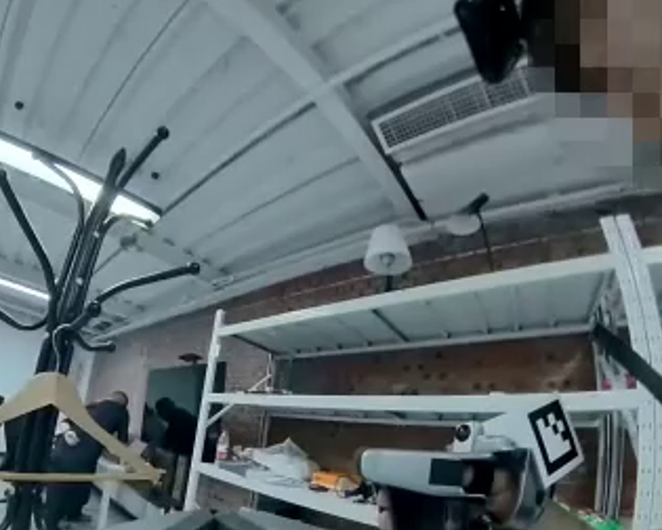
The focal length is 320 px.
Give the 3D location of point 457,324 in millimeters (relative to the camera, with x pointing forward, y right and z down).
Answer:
(1639, 633, 270)

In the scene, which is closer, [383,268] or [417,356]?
[383,268]

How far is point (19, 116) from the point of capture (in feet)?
4.617

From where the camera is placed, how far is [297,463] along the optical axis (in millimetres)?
1478

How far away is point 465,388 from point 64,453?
2684 millimetres

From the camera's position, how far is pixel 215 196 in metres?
2.365

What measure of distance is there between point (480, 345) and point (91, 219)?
6.011 ft

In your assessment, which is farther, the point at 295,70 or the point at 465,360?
the point at 465,360

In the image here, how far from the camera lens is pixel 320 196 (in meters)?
2.418

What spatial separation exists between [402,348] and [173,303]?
9.397ft

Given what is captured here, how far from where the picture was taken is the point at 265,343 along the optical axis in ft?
6.893

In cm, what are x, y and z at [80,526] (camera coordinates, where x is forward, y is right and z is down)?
(163.2, -219.3, 241.5)

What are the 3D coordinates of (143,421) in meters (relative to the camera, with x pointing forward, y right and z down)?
(2.299, -1.659, 1.407)

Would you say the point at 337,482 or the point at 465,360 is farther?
the point at 465,360

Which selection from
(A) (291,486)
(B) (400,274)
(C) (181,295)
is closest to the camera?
(A) (291,486)

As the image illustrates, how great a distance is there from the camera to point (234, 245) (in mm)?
2914

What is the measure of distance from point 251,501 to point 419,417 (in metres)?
1.307

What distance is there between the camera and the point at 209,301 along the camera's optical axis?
310.7 centimetres

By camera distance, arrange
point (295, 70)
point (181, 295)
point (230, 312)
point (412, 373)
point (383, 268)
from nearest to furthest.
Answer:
point (295, 70)
point (383, 268)
point (412, 373)
point (230, 312)
point (181, 295)

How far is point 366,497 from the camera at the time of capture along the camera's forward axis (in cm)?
111.6

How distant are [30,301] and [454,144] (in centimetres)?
542.0

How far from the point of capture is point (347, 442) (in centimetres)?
177.9

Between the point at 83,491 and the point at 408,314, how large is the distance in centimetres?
267.1
